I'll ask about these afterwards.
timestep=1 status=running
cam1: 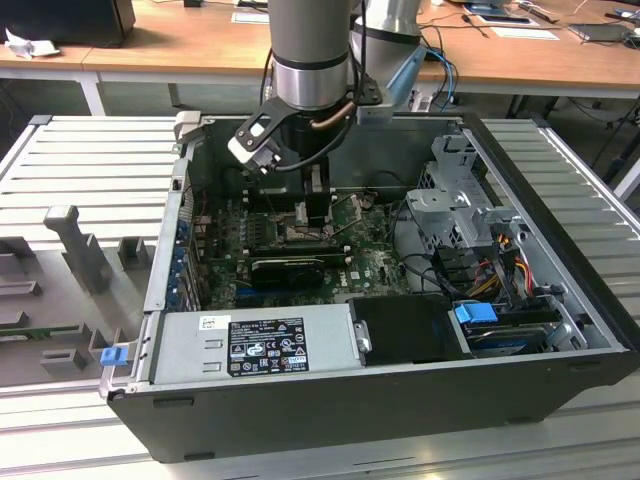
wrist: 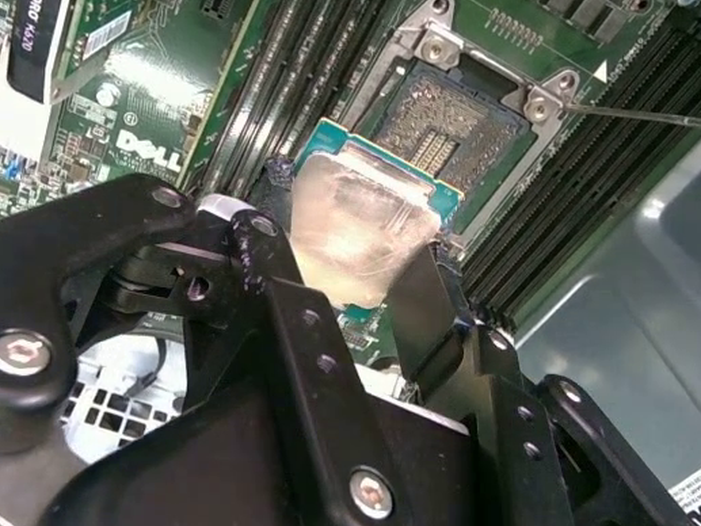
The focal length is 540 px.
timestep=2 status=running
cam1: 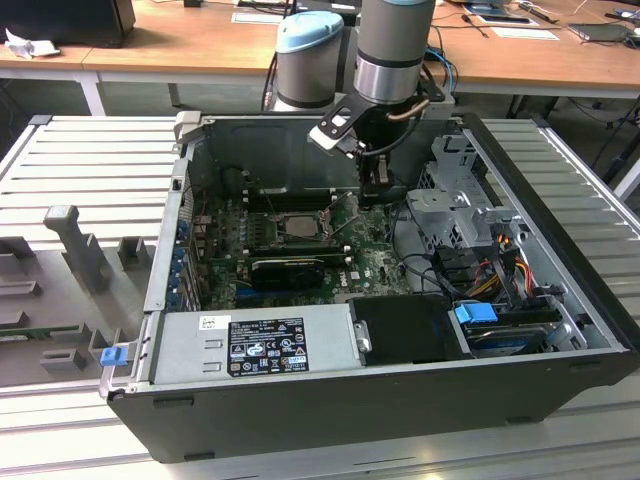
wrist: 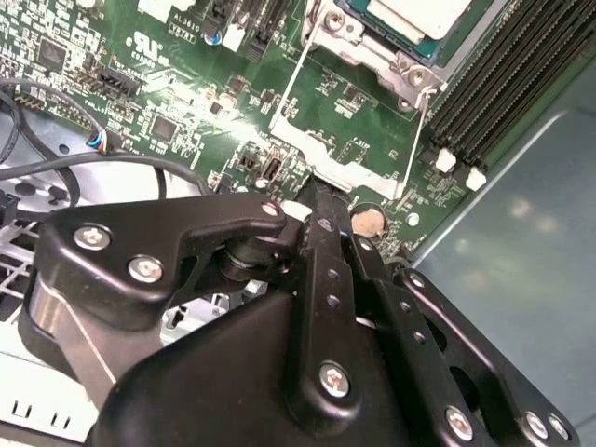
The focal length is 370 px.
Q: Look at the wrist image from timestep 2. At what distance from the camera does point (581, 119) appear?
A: 16.5 centimetres
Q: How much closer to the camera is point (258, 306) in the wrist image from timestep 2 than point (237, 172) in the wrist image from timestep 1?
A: 13.3 centimetres
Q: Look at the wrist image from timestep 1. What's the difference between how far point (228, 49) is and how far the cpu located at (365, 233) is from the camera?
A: 4.1 centimetres
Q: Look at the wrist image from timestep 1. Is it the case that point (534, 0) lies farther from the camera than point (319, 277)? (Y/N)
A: Y
